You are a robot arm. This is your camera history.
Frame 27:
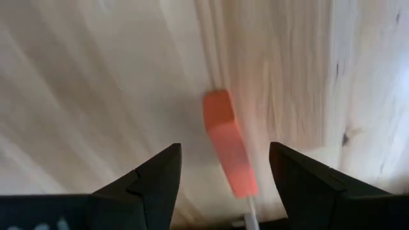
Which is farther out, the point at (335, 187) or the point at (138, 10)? the point at (138, 10)
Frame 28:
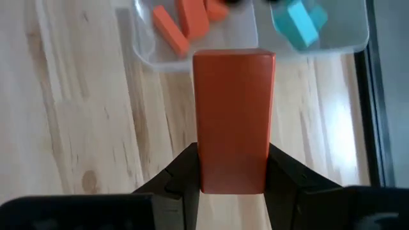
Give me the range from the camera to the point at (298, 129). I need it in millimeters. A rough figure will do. ~356 mm
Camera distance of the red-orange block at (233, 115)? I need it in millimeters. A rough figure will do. ~77 mm
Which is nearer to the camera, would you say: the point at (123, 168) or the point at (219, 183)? the point at (219, 183)
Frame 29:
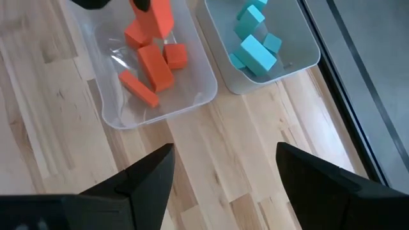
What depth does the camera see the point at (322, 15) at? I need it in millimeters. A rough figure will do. ~1644 mm
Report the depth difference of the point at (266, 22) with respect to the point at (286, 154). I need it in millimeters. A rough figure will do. ~297 mm
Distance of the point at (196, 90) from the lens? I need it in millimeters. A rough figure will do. ~343 mm
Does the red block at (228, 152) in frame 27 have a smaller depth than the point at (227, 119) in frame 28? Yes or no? no
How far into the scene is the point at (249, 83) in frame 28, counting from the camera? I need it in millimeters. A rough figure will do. ~73 mm
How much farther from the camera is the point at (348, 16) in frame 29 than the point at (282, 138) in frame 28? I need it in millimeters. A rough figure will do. 1370 mm
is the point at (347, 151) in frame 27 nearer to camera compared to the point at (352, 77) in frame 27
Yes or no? no
